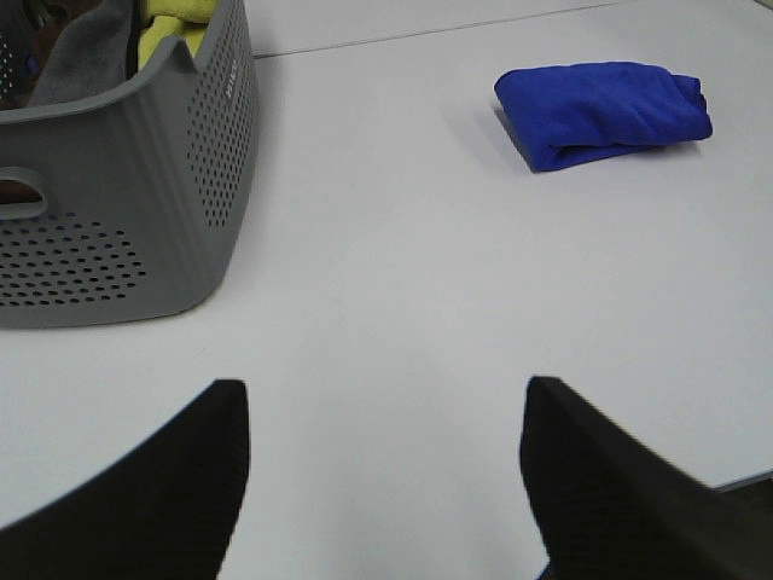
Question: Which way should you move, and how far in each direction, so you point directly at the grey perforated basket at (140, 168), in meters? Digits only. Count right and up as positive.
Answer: (-0.134, 0.003)

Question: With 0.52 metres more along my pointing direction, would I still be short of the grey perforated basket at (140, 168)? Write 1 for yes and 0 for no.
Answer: 0

